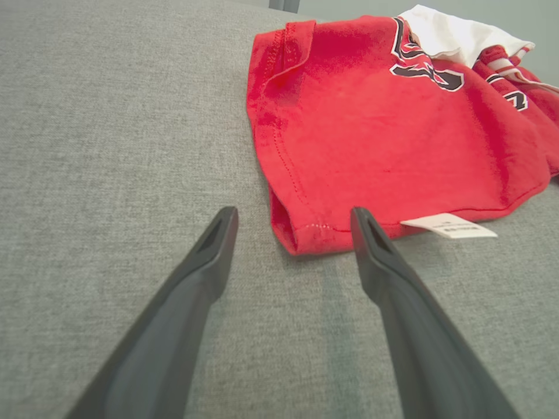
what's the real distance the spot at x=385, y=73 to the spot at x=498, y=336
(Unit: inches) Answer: 8.0 in
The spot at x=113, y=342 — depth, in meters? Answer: 0.097 m
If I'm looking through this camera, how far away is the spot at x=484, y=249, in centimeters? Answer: 15.1 cm
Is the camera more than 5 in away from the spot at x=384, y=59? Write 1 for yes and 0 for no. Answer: 1
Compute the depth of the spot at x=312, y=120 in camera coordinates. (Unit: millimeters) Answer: 176 mm
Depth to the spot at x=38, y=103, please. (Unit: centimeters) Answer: 14.5 cm
